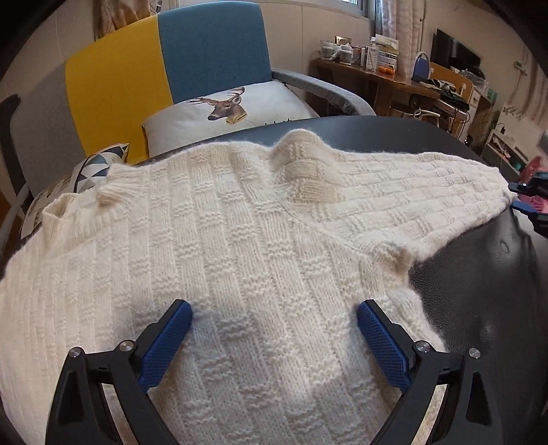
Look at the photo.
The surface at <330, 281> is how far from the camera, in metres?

0.115

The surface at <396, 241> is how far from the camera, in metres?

0.119

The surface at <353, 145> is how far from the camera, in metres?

0.240

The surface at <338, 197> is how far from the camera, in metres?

0.156

